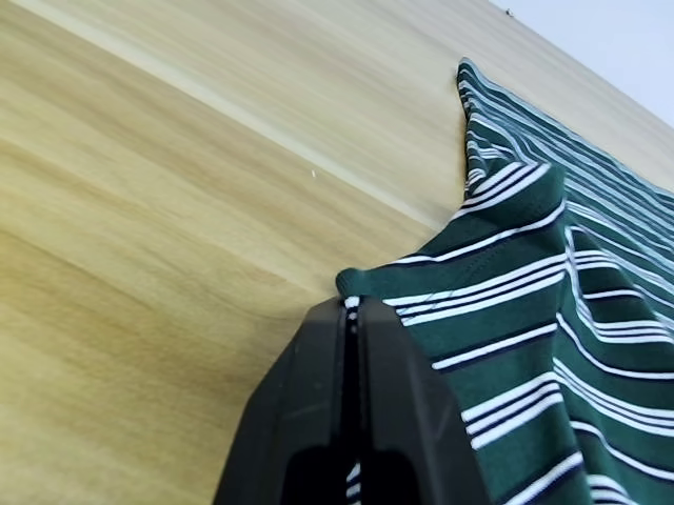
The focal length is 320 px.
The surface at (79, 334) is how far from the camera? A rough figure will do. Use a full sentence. The surface at (79, 334) sits 0.07 meters from the camera.
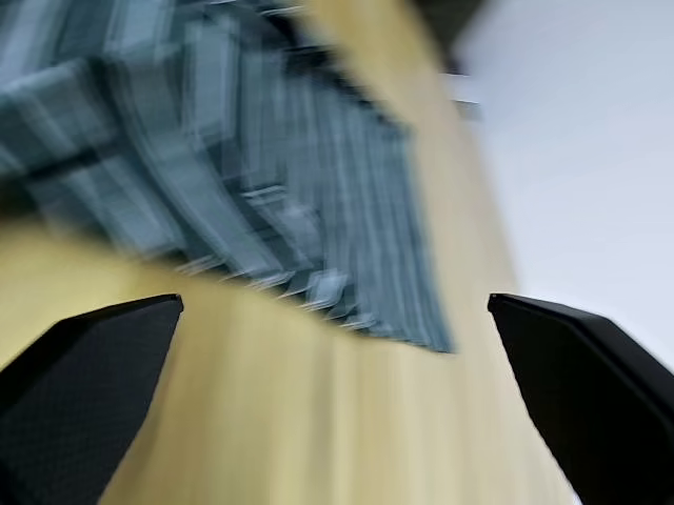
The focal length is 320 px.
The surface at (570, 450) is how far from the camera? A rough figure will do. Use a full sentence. The surface at (570, 450) sits 0.07 meters from the camera.
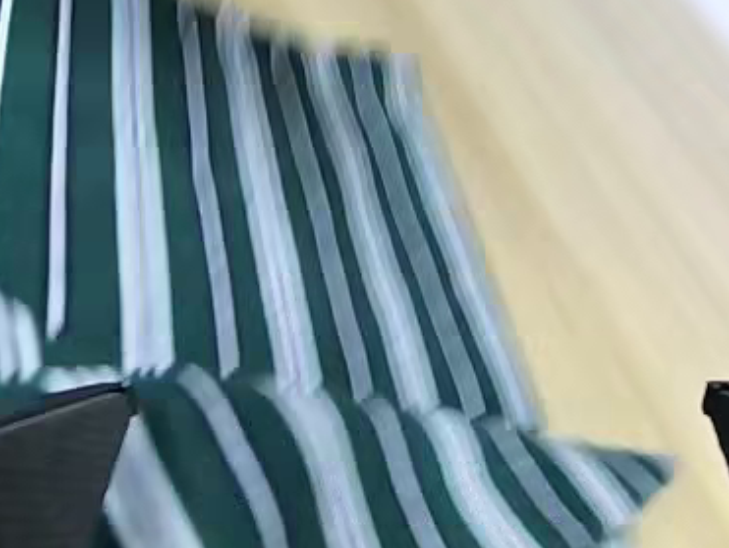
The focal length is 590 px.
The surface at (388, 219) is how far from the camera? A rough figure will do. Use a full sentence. The surface at (388, 219) sits 0.22 meters from the camera.
